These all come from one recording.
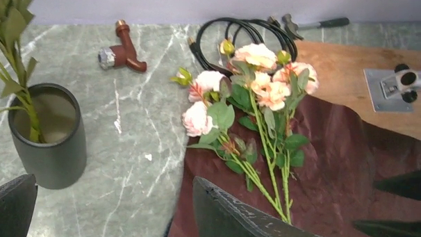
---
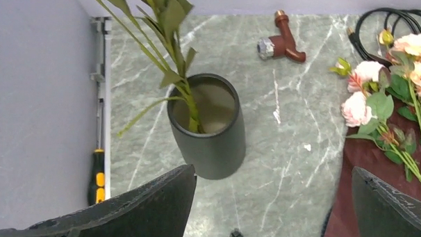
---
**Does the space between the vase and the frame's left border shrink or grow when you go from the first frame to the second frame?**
Grow

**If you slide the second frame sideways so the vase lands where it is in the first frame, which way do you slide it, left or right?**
Left

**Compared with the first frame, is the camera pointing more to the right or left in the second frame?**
Left

